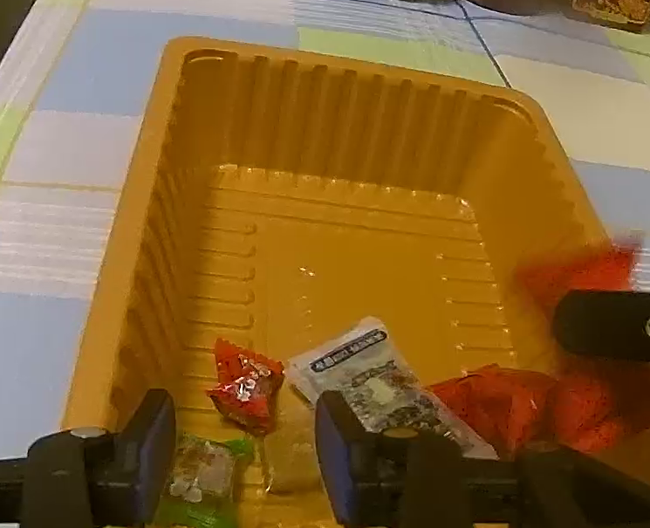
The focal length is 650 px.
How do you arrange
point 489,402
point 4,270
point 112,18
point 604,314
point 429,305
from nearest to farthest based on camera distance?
point 604,314 < point 489,402 < point 4,270 < point 429,305 < point 112,18

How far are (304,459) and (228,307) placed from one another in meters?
0.084

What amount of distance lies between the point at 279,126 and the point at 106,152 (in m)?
0.101

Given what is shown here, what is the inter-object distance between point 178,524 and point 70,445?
0.423 feet

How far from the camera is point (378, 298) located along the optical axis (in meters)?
0.317

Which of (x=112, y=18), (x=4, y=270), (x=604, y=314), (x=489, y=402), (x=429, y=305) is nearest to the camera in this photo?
(x=604, y=314)

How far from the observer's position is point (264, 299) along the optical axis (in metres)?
0.302

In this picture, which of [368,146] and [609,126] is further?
[609,126]

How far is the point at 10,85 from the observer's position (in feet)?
1.248

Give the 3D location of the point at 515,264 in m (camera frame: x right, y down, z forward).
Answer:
(0.100, 0.001, 0.332)

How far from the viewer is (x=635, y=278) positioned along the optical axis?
0.369 m

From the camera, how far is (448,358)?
0.300m

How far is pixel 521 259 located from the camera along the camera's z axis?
327mm

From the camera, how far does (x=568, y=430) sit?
0.705ft

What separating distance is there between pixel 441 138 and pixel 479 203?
45 mm

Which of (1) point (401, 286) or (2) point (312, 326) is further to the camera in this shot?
(1) point (401, 286)

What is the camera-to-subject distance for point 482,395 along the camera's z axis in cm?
25.1

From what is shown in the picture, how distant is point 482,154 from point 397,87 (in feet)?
0.217

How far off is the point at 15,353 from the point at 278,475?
0.400 ft

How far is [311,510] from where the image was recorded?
0.235m

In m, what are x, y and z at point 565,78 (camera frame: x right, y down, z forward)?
(0.218, -0.163, 0.539)

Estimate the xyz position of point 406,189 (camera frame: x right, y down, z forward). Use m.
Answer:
(0.048, -0.043, 0.379)

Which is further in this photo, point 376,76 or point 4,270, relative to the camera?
point 376,76
